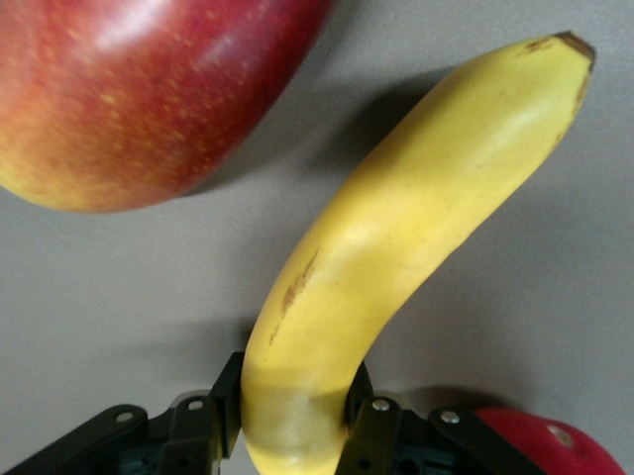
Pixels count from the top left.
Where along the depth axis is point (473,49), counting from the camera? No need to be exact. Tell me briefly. Approximately 126 millimetres.
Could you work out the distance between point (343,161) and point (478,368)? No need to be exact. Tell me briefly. Straight line: 106 millimetres.
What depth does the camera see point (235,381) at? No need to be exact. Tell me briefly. I'd say 137 millimetres.
